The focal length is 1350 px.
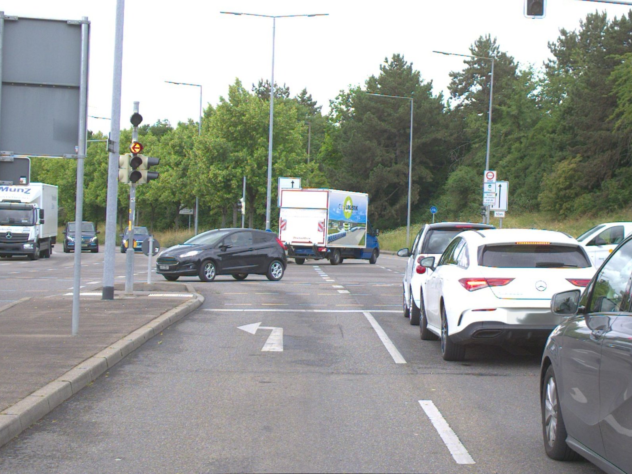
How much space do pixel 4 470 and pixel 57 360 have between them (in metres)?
4.93

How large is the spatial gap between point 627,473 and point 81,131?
33.3 feet

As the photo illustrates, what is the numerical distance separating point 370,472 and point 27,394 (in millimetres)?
3439

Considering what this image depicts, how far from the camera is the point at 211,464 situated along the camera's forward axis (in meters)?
8.50

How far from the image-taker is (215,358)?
14.9 m

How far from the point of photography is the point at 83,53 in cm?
1582

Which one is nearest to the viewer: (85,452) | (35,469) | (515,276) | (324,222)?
(35,469)

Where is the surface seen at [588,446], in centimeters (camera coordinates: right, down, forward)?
(158, 120, 784)

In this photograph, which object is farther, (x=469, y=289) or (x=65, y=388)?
(x=469, y=289)

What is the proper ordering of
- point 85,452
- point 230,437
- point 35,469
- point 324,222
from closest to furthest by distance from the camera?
point 35,469 → point 85,452 → point 230,437 → point 324,222

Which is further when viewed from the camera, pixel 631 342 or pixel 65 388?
pixel 65 388

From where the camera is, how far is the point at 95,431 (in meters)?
9.58

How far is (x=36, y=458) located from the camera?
28.0 ft

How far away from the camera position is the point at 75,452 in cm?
877

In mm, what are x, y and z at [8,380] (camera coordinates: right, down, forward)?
(-2603, 1206, 11436)

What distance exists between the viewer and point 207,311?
22.9 m

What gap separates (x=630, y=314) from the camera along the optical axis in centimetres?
777

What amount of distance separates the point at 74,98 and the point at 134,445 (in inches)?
297

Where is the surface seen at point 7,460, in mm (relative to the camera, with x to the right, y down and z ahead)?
(-1922, 1384, 8431)

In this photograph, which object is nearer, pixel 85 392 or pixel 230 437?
pixel 230 437

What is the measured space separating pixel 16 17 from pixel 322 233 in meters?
43.4

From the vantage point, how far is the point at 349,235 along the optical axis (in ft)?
196

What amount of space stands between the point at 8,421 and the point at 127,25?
15039 mm
